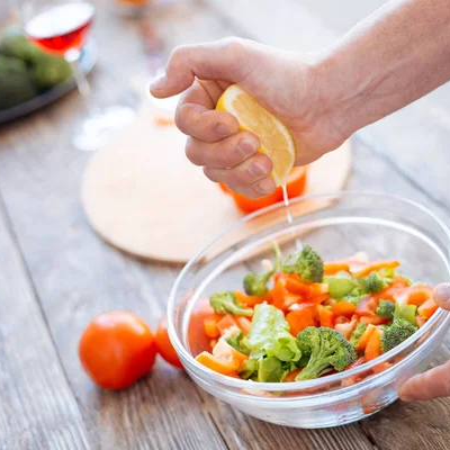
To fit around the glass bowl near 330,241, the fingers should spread 25.6 cm.
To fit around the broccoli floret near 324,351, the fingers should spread 3.7 cm.
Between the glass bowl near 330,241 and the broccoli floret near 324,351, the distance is 21.7 cm.
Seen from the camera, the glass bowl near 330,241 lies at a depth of 101.4 cm.
